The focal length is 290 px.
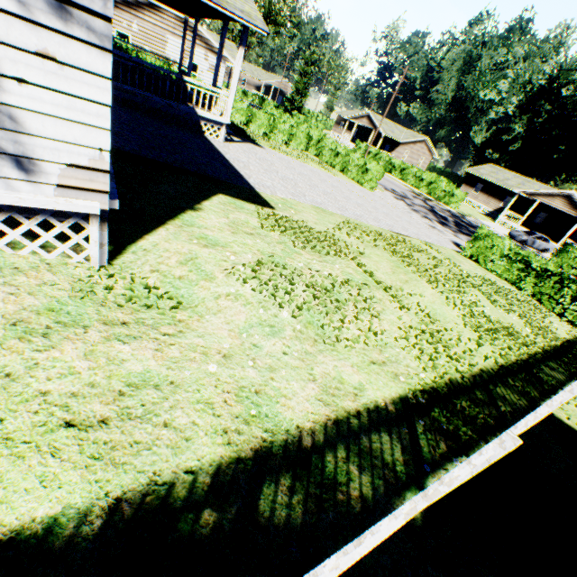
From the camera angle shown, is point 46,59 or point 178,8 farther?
point 178,8

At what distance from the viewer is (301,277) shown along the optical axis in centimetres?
534

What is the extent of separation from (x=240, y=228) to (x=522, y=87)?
73.9 metres

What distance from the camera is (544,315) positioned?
13.8 metres

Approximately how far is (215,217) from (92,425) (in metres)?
4.55

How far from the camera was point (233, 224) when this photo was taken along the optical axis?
20.3 ft

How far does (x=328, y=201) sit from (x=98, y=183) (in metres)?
10.4

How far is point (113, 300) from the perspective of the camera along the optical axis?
12.0 ft

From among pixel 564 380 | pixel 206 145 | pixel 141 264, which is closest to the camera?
pixel 141 264

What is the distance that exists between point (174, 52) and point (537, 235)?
128ft

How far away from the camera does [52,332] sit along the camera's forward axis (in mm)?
2939

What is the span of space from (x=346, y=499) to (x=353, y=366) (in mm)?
1974

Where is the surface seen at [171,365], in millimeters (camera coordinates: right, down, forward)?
(-1305, 862, 3225)

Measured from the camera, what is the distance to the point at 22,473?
205cm

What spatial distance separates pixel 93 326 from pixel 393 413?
3.92 metres

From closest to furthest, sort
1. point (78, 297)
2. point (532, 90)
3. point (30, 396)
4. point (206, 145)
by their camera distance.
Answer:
point (30, 396) < point (78, 297) < point (206, 145) < point (532, 90)

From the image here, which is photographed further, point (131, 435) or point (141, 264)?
point (141, 264)

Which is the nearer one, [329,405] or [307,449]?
[307,449]

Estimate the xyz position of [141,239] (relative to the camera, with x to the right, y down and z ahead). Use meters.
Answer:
(-2.38, -0.79, 4.65)

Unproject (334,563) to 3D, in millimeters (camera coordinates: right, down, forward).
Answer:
(200, 1207, 1269)

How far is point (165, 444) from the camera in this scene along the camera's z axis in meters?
2.54

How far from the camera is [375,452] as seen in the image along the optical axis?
336 cm

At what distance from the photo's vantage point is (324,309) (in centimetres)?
505
